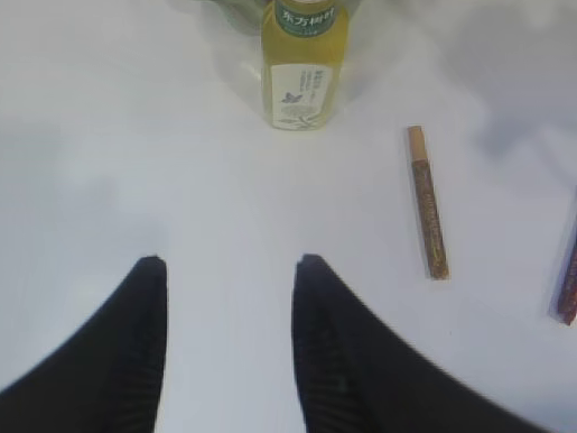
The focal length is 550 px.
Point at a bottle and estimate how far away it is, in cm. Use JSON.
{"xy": [304, 33], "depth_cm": 36.2}
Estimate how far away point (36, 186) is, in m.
0.500
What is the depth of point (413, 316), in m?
0.434
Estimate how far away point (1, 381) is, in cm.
44.5
